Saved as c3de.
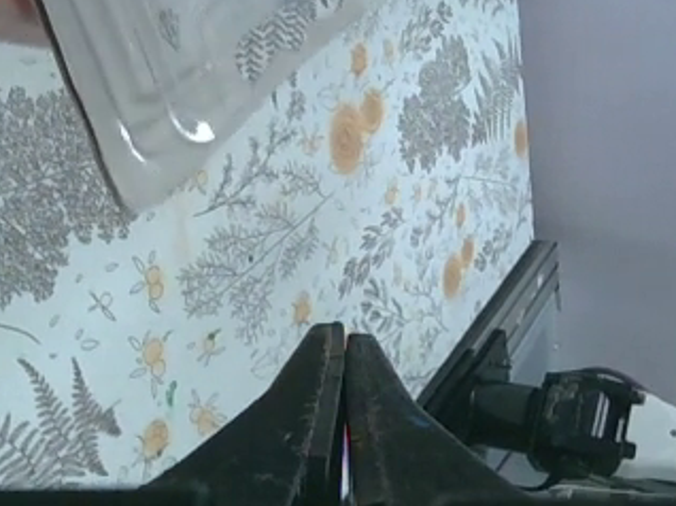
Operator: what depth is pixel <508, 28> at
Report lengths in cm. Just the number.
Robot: 80.8
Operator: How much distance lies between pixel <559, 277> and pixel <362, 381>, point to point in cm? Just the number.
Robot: 92.4
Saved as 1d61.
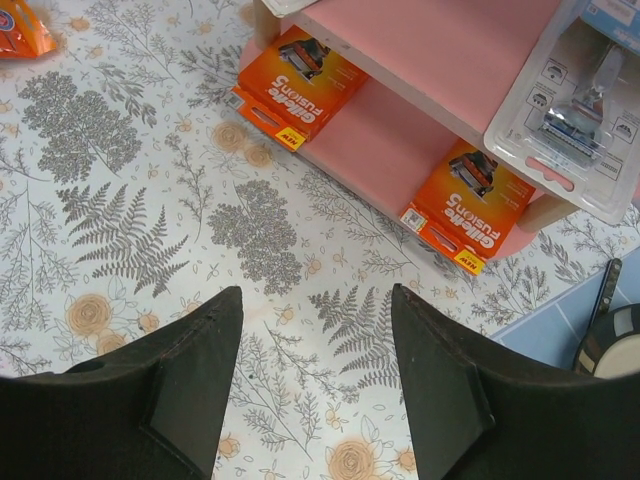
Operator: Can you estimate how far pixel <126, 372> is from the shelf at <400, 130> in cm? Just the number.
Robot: 42.6
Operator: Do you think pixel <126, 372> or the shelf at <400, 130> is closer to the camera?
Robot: pixel <126, 372>
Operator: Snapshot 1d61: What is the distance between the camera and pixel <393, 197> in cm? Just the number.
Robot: 42.2
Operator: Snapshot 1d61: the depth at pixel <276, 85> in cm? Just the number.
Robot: 41.7
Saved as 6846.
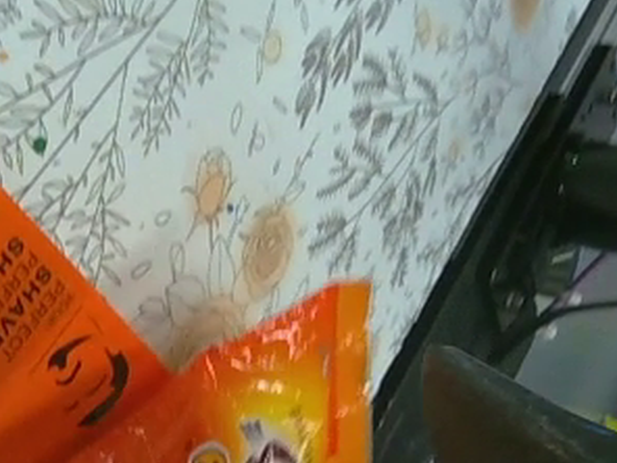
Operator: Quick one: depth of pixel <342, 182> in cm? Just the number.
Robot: 30.0
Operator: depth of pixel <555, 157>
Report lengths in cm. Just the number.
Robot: 47.5
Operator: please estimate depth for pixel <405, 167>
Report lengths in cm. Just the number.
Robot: 34.0
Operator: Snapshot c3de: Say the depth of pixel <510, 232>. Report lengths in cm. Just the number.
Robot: 85.8
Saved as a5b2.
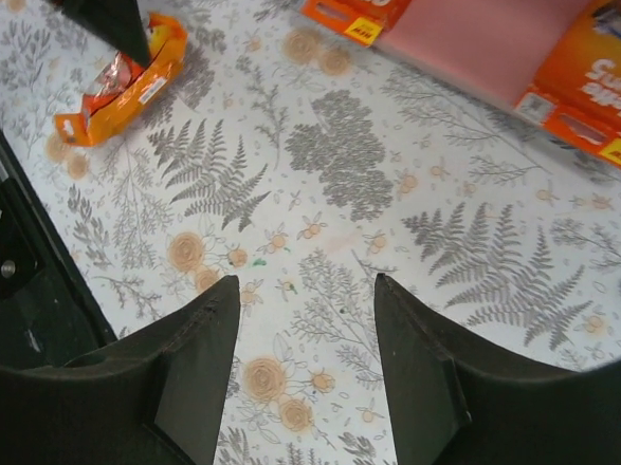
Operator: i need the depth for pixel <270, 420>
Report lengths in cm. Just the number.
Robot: 37.4
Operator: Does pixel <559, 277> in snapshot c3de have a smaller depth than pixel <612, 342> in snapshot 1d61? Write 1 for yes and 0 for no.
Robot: 0
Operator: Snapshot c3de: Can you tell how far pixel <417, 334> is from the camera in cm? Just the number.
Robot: 67.4
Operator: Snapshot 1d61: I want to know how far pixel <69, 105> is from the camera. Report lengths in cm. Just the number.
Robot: 43.7
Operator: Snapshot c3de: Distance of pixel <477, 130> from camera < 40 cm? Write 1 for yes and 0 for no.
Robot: 0
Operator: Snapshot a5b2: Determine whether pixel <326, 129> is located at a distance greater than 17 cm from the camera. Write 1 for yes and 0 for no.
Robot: 1
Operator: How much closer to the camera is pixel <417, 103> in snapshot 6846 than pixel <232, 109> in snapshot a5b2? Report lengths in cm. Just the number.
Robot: 8.9
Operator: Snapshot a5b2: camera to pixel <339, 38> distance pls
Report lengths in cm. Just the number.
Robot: 40.7
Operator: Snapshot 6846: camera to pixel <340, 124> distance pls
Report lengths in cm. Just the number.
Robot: 29.2
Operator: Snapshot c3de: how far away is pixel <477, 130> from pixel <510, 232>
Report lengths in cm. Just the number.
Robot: 14.5
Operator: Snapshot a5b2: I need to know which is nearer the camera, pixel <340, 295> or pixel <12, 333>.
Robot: pixel <340, 295>
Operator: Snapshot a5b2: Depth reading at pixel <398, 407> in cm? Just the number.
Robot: 10.9
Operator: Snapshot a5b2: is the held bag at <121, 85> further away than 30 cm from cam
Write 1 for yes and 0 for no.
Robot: 1
